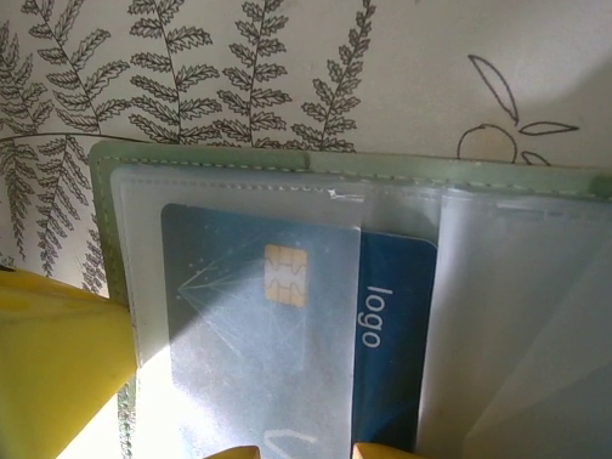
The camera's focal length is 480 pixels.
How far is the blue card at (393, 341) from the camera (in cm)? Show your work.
Actual size ~ 1.2 cm
Edges: (357, 339), (425, 344)
Size in the image = sqrt((425 - 357)**2 + (344 - 339)**2) = 68 px
Distance = focal length * actual size / size in the image = 480 * 1.2 / 68 = 8.5 cm
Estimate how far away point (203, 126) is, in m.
0.096
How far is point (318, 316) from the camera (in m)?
0.090
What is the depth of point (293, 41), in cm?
8.1
